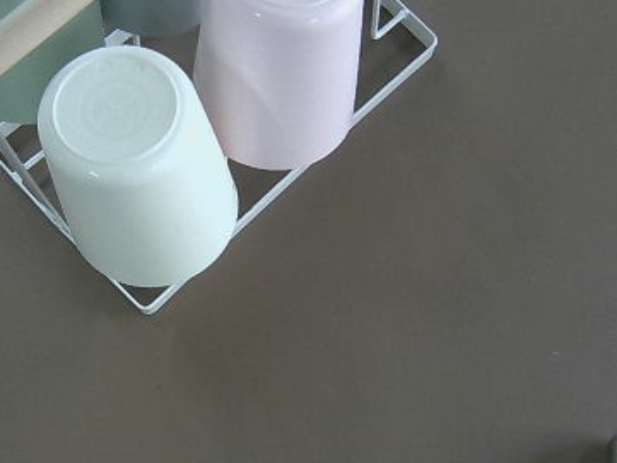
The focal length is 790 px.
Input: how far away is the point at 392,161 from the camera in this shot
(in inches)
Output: About 18.0 inches
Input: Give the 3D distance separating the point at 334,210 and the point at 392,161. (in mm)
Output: About 45 millimetres
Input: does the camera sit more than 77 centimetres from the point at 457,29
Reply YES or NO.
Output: NO
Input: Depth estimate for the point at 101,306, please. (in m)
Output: About 0.420 metres
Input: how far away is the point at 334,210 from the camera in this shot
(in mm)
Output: About 446 millimetres
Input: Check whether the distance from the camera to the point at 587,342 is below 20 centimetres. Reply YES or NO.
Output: NO
